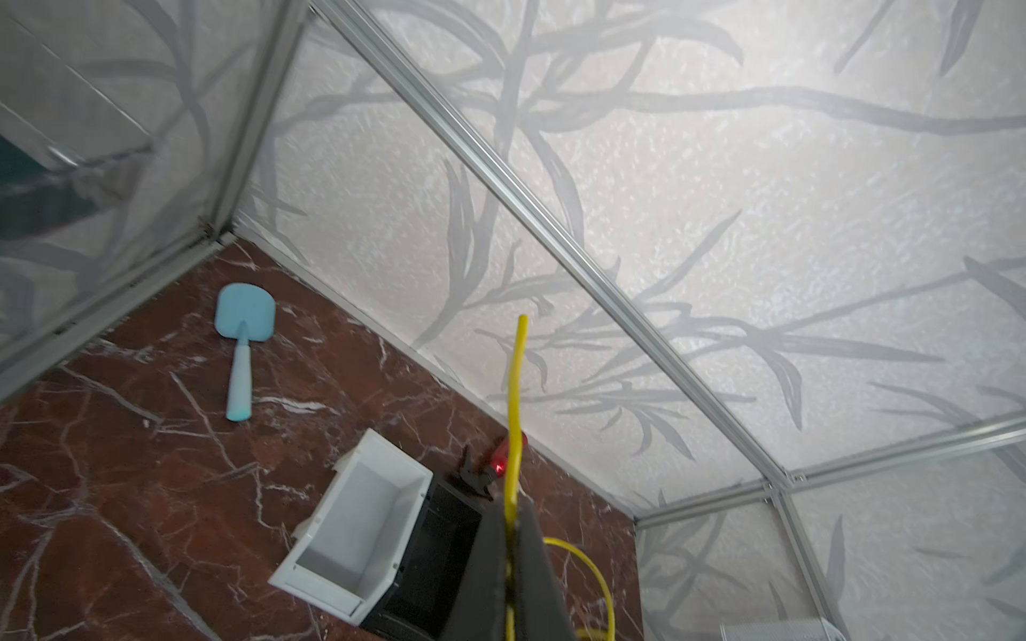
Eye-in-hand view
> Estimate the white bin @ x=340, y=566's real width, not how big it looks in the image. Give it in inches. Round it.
Roughly 5 inches.
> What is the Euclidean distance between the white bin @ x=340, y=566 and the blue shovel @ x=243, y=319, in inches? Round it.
Close to 14 inches.
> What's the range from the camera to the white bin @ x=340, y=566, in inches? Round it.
Approximately 19 inches.
